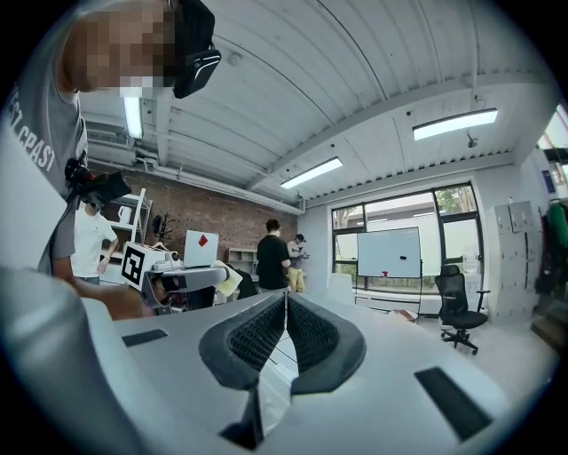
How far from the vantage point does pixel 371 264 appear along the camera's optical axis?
7.546ft

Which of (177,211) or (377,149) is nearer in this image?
(377,149)

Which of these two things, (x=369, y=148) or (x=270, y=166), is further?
(x=270, y=166)

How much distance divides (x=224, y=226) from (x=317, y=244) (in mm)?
2482

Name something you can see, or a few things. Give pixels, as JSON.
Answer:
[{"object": "black office chair", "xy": [458, 300]}]

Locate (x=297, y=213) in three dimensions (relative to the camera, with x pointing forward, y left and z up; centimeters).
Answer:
(401.1, -40.2, 37.6)

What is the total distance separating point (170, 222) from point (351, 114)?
3.336m

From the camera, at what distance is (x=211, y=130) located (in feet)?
5.098

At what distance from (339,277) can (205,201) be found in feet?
9.349

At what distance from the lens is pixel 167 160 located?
2049 millimetres

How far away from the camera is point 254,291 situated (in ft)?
5.721

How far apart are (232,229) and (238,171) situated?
1.272 metres

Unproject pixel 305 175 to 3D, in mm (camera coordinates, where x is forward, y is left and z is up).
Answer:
(2096, -348, 827)

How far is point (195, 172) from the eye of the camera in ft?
8.515

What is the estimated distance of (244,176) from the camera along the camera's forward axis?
2.825 metres

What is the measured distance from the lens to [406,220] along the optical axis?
2371mm

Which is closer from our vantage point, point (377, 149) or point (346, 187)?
point (377, 149)

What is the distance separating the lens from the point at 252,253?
308.3 cm
